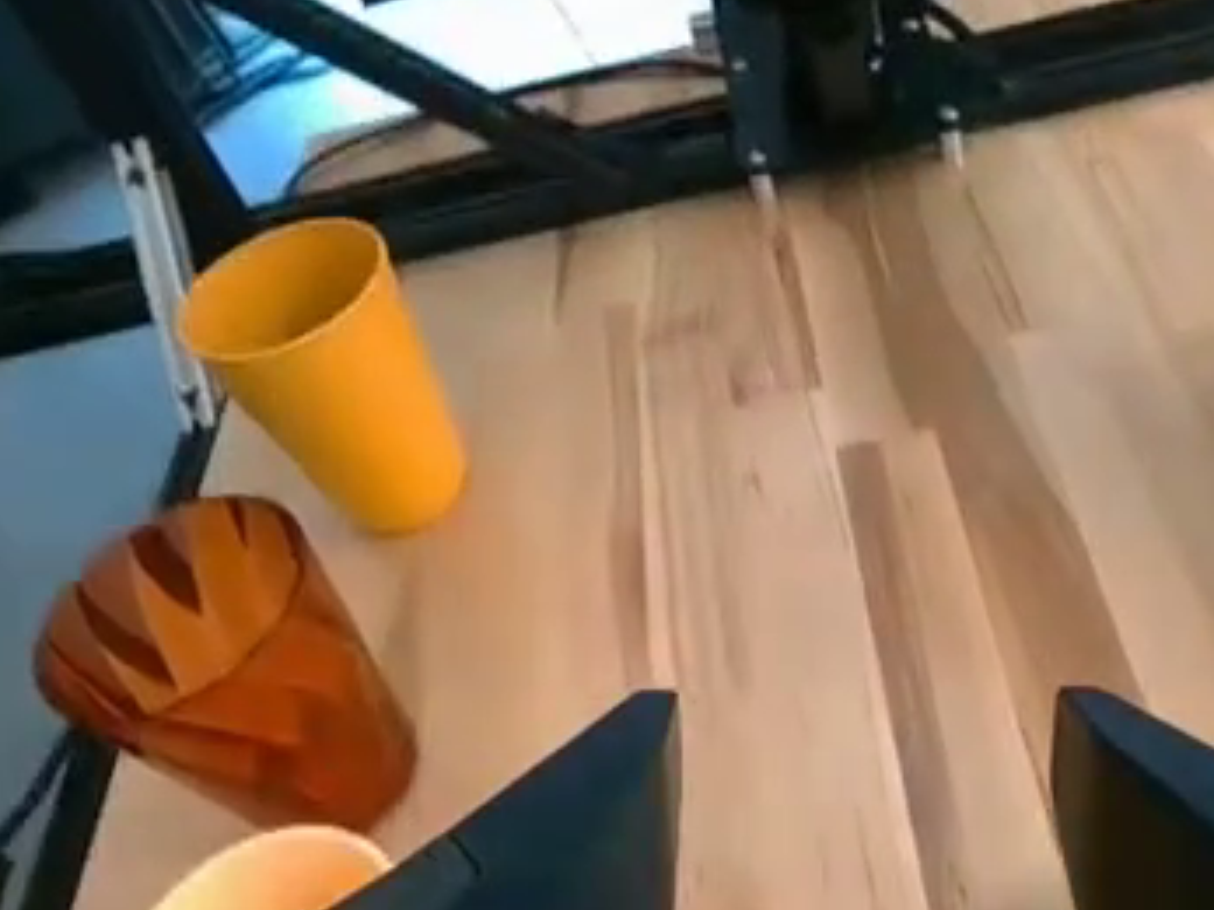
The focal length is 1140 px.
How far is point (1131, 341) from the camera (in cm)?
52.6
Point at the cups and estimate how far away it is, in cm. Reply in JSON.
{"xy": [334, 365], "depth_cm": 44.1}
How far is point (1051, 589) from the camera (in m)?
0.443
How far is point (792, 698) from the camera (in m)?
0.433
